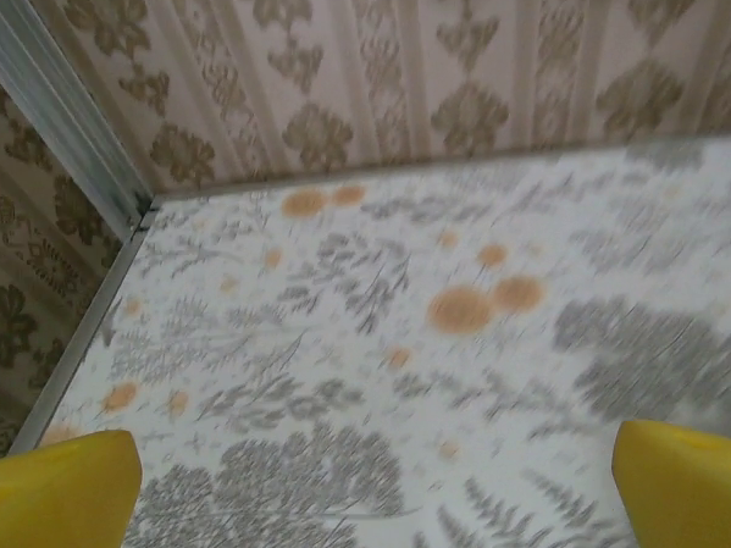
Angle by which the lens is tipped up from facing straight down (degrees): 43°
